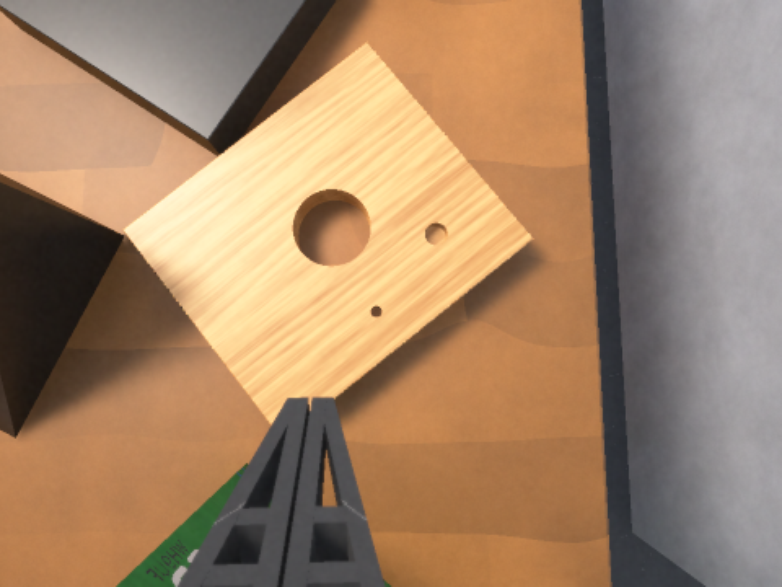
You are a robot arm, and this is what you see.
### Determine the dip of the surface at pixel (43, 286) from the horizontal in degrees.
90°

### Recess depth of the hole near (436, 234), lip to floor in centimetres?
0.7 cm

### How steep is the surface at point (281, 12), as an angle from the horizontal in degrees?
0°

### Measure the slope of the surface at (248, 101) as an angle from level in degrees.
90°

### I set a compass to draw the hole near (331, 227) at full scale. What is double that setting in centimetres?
3.6 cm

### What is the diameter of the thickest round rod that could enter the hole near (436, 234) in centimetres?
1.1 cm

